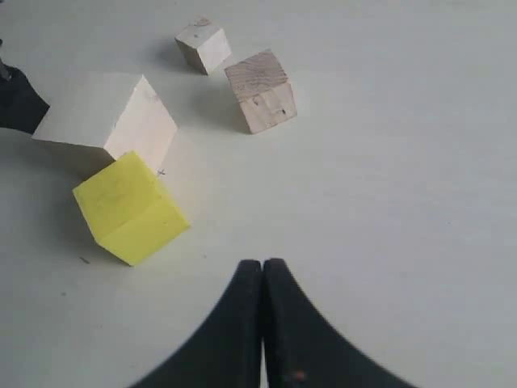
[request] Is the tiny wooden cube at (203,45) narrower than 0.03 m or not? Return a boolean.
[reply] False
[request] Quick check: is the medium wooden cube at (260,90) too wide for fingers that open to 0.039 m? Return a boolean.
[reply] True
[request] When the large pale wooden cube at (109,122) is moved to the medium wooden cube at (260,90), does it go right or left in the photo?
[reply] Right.
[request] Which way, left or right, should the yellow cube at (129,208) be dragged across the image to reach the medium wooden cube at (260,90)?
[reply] Right.
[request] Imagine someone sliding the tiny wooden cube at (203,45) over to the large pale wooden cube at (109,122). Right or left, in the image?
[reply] Left.
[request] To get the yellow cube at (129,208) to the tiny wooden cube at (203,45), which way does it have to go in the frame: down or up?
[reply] Up.
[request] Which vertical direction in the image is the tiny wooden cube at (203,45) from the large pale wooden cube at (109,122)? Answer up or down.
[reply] Up.
